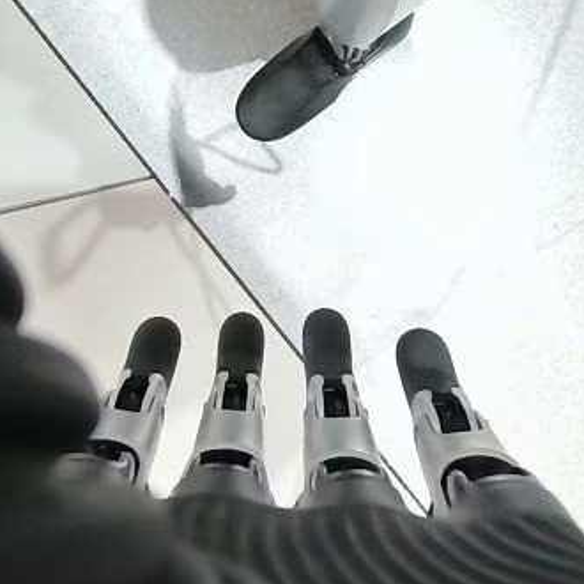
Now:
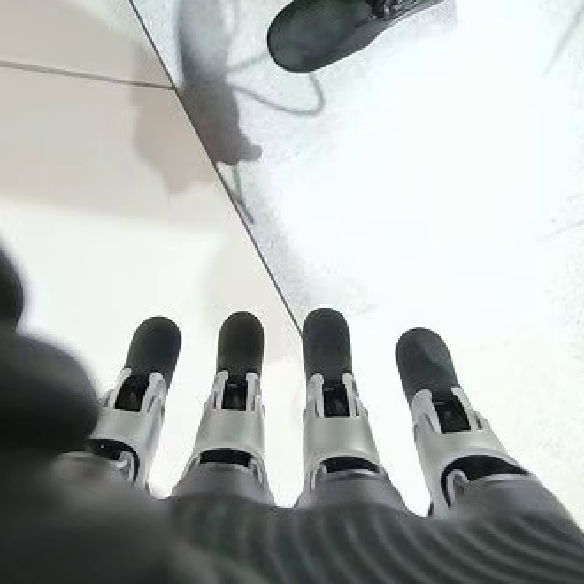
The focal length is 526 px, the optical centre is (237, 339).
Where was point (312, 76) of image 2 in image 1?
[285, 139]
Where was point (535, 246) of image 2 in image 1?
[542, 253]
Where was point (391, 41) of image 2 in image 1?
[355, 86]
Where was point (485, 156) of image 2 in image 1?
[472, 176]
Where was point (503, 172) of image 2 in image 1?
[493, 188]
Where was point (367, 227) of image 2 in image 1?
[368, 267]
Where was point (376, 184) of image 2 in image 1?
[368, 224]
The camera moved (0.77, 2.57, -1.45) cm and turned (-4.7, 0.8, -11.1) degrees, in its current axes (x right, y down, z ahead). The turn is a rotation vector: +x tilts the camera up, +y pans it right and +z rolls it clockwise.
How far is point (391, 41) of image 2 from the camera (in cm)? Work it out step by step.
Same point in image 1: (355, 86)
Lens distortion: small
With the camera's turn undone = (355, 86) rotated by (4.7, -0.8, 11.1) degrees = (405, 60)
Parallax in y = 60 - 41 = 19 px
Pixels from centre = 60 - 339 = -279 px
Depth = (focal length * move down - pixels from centre * move ahead) / parallax = (526 * 2.57 - (-279) * (-1.45)) / 19 = (1351.82 - 404.55) / 19 = 947.27 / 19 = 49.9 cm
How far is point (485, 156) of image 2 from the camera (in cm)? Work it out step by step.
Same point in image 1: (472, 176)
Lens distortion: small
With the camera's turn undone = (472, 176) rotated by (4.7, -0.8, 11.1) degrees = (501, 178)
Parallax in y = 178 - 156 = 22 px
Pixels from centre = 178 - 339 = -161 px
Depth = (focal length * move down - pixels from centre * move ahead) / parallax = (526 * 2.57 - (-161) * (-1.45)) / 22 = (1351.82 - 233.45) / 22 = 1118.37 / 22 = 50.8 cm
